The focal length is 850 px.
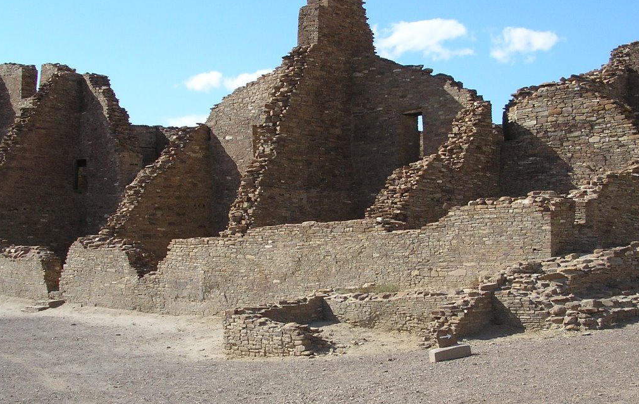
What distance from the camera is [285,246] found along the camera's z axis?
15.4m

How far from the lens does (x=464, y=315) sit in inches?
430

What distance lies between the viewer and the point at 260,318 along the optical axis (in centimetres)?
1209

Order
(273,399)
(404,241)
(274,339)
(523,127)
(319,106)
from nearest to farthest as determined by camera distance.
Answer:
1. (273,399)
2. (274,339)
3. (404,241)
4. (523,127)
5. (319,106)

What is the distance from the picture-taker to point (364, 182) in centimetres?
2024

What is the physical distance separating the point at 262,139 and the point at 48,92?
10.2 metres

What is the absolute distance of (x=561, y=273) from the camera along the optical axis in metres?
11.3

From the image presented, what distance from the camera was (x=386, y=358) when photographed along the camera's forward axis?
33.9ft

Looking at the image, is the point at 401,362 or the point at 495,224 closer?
the point at 401,362

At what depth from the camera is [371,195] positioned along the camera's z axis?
19981 mm

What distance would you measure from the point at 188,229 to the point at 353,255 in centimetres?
838

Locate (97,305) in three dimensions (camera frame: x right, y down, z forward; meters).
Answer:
(-4.80, 2.24, 18.56)

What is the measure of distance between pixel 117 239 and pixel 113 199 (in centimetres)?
631

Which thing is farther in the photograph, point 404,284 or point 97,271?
point 97,271

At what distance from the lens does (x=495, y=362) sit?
9.11 metres

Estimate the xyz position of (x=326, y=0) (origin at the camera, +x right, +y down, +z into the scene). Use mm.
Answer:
(157, -4767, 19963)

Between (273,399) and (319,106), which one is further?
(319,106)

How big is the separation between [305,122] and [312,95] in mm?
692

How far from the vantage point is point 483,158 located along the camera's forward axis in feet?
53.2

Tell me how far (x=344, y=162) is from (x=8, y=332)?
851cm

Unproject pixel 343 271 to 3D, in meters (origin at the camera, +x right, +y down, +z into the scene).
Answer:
(0.41, 1.18, 14.39)

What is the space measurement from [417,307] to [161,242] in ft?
34.2

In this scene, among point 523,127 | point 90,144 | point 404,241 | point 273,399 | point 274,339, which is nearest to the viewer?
point 273,399
